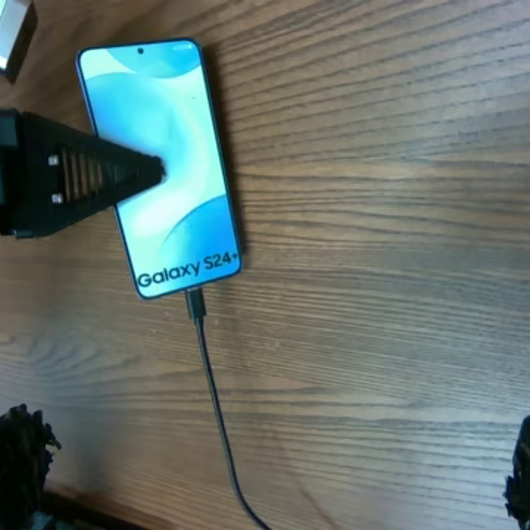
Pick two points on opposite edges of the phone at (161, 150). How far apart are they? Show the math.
Physical span ≈ 15.3 cm
Opposite edges: (135, 44), (195, 284)
Span in pixels = √((195 − 135)² + (284 − 44)²) = 247 px
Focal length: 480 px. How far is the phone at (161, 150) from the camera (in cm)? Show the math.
Depth = focal length × physical span ÷ span in pixels = 480 × 15.3 ÷ 247 = 29.7 cm
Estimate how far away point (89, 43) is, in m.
0.365
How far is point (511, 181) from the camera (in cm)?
26.4
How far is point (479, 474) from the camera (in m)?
0.318
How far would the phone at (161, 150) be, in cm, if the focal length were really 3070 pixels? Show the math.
Depth = focal length × physical span ÷ span in pixels = 3070 × 15.3 ÷ 247 = 190.2 cm
